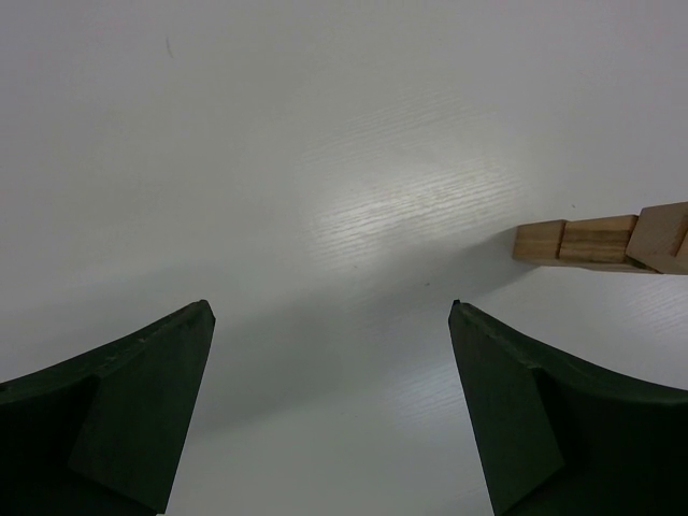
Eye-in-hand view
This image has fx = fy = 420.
Which is at a greater distance from the camera, point (526, 187) or point (516, 346)? Return JSON. -> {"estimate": "point (526, 187)"}
Report the depth value at point (641, 59). Answer in meters. Return JSON. -> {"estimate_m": 0.374}
Who's farther from the camera here, point (141, 344) or point (329, 205)? Return JSON. -> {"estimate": "point (329, 205)"}
I'd like the distance from the camera to point (337, 264). Answer in meters. Return JSON. -> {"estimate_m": 0.332}
How far does point (155, 81) lie from the point of view of this shot? Answer in meters. Return JSON. -> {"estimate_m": 0.310}
